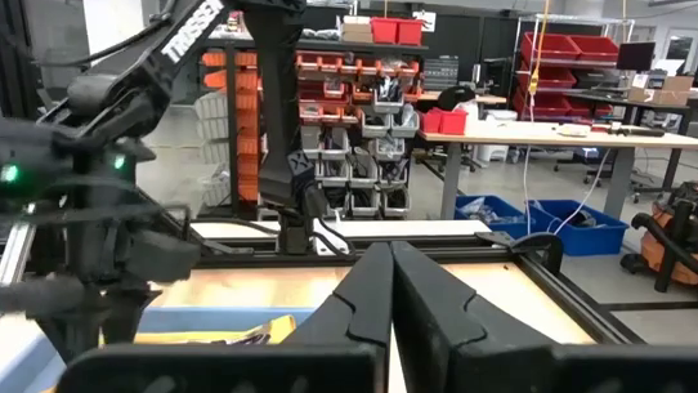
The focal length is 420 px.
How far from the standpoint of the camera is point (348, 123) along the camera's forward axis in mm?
2208

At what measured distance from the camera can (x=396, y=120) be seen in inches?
86.60

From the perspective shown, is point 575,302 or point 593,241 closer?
point 575,302

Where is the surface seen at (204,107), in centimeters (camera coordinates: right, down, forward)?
(-91.0, -55.9, 259.4)

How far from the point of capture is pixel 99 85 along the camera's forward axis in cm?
33.5

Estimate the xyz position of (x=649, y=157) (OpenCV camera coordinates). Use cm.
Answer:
(292.9, -37.8, 403.2)

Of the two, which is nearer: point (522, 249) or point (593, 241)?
point (522, 249)

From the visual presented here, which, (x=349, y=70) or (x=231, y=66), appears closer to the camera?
(x=349, y=70)

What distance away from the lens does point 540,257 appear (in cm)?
70.1

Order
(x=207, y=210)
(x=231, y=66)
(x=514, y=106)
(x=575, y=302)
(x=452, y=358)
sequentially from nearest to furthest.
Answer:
1. (x=452, y=358)
2. (x=575, y=302)
3. (x=231, y=66)
4. (x=207, y=210)
5. (x=514, y=106)

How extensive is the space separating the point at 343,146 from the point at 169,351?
2.23m

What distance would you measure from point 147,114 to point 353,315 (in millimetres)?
355

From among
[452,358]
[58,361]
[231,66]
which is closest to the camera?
[452,358]

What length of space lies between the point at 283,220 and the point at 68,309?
350 millimetres

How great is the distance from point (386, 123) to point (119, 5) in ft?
12.17

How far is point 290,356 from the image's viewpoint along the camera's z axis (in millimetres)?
35

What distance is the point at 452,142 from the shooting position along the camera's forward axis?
2.45 metres

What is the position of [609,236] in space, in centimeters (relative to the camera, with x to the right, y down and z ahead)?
(162.3, 24.7, 259.1)

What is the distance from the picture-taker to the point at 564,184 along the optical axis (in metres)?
3.62

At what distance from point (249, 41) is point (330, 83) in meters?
0.59

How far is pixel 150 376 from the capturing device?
0.04 m

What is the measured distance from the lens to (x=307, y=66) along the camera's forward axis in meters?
2.15

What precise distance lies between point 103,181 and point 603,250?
114.83 inches
